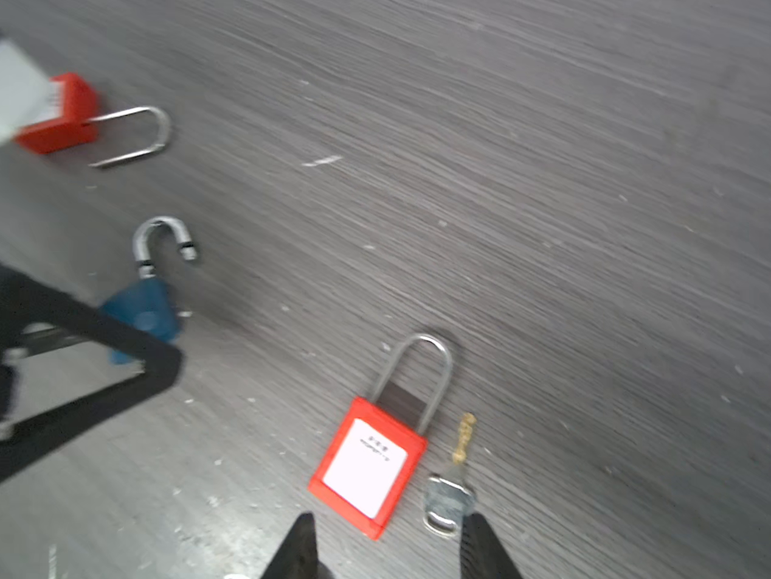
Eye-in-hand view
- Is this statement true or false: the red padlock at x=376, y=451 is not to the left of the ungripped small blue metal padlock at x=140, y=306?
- true
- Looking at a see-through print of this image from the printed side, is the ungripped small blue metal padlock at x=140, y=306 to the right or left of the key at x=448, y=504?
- left
